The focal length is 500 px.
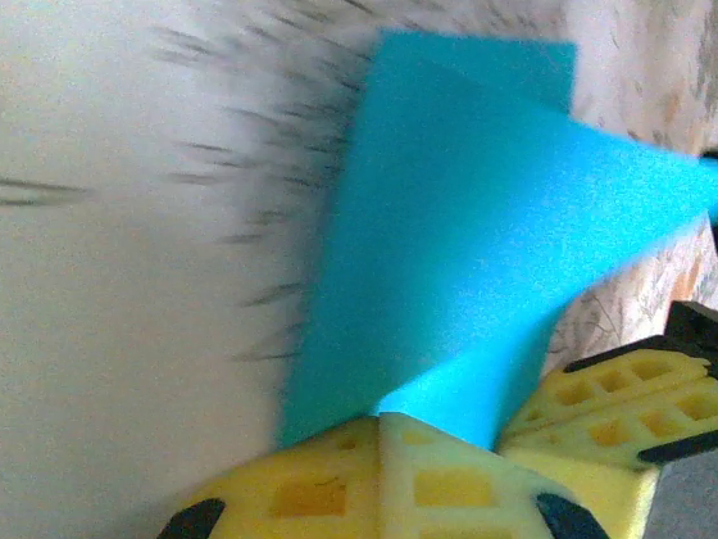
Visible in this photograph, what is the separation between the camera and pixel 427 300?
0.302 feet

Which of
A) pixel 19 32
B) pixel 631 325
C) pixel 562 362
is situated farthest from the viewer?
pixel 631 325

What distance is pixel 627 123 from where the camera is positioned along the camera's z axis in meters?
0.158

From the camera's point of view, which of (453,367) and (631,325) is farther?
(631,325)

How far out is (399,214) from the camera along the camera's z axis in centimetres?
8.2

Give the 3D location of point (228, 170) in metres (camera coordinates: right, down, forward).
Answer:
(-0.016, -0.012, 0.061)

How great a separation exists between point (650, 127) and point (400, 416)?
15.2cm

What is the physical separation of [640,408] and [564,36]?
9.7 centimetres

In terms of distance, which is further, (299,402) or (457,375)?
(457,375)

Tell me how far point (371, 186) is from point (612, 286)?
14.6 centimetres

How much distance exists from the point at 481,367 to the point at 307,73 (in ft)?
0.270

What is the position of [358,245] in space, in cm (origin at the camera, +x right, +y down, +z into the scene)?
(0.0, -0.4, 7.9)

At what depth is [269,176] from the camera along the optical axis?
6.6 cm

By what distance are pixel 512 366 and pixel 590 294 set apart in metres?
0.057

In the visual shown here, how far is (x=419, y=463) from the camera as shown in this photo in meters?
0.073

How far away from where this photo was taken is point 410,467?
72 millimetres

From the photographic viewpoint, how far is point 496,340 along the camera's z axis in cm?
12.1

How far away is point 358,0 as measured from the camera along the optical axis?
69 mm

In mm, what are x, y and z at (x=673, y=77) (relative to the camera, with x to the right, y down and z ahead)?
(119, -72, 182)

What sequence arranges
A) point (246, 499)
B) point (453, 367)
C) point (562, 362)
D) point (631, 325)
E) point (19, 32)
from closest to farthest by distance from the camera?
point (19, 32) < point (246, 499) < point (453, 367) < point (562, 362) < point (631, 325)

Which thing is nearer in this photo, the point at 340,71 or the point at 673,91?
the point at 340,71

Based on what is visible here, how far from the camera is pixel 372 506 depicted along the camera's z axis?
0.062 meters

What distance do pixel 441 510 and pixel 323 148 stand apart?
5.0 centimetres
